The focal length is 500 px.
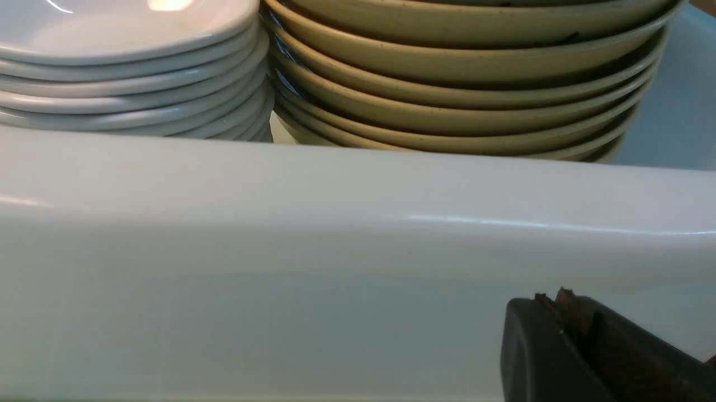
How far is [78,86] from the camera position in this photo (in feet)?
0.581

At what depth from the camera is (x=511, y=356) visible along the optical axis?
11.2cm

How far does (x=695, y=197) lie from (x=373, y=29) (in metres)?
0.123

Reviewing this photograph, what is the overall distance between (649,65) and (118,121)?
0.721 feet

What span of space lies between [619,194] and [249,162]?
0.098m

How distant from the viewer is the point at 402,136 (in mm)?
222

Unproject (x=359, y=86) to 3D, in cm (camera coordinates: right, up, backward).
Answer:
(0.0, 5.1, -21.4)

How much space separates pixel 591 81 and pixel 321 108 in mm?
116

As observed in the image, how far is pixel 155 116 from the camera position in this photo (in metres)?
0.191

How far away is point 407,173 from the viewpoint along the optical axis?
12.9 centimetres

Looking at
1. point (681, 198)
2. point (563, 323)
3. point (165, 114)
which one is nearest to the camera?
point (563, 323)

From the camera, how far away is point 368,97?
21.4cm

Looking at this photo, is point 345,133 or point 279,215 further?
point 345,133

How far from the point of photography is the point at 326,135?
237 millimetres

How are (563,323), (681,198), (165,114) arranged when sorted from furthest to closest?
1. (165,114)
2. (681,198)
3. (563,323)

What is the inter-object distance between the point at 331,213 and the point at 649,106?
0.771ft

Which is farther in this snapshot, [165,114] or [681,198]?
[165,114]

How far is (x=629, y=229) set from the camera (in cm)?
13.0

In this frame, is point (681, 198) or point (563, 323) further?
point (681, 198)

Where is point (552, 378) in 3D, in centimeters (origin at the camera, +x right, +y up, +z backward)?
(3.2, -2.8, -8.4)

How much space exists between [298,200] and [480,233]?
0.149ft

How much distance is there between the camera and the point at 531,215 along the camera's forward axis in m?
0.127

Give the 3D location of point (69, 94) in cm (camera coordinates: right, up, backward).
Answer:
(-10.2, 4.0, -17.8)
